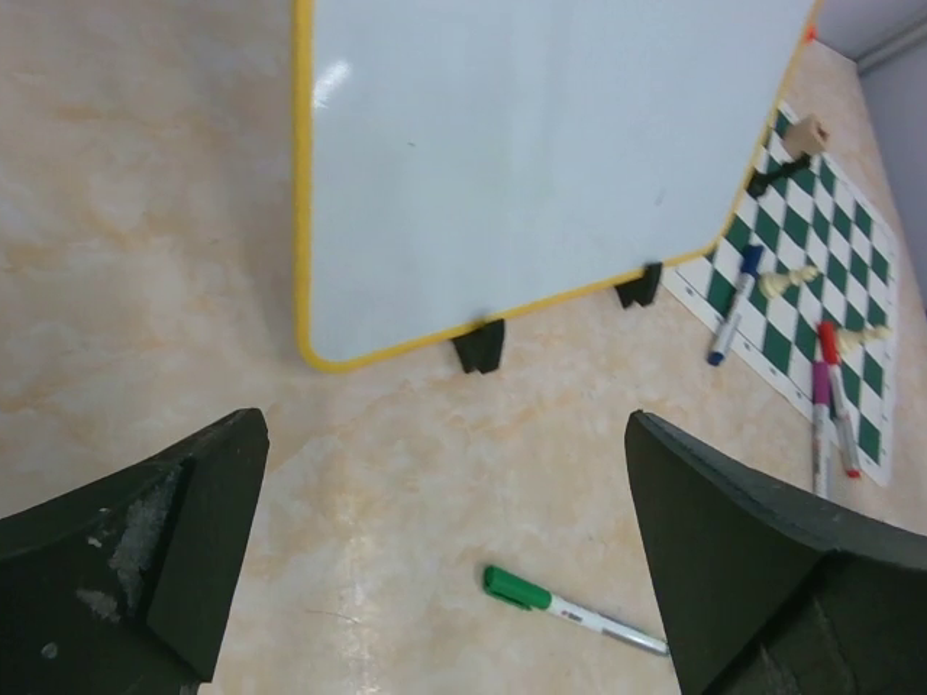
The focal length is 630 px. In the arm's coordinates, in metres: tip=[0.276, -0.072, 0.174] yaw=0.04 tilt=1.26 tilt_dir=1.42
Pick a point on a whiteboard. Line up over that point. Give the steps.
Whiteboard: at (530, 131)
Going straight down, the gripper lands at: (257, 493)
Offset right in the picture ~ 0.083 m
Offset up in the picture ~ 0.159 m
Picture right, in the arm's axes = (cos(yaw), sin(yaw)) = (cos(0.04), sin(0.04)) = (0.999, 0.040)
Picture up, in the arm's axes = (-sin(yaw), cos(yaw)) = (-0.040, 0.999)
Move = offset right * picture right + offset up * picture up = 0.083 * (0.999, 0.040) + 0.159 * (-0.040, 0.999) = (0.077, 0.162) m
Goal = tip + move = (0.276, -0.072) + (0.077, 0.162) = (0.353, 0.090) m
Length of the move = sqrt(0.077**2 + 0.162**2) = 0.179 m
Lined up before moving (within 0.02 m)? 0.179 >= 0.02, so no
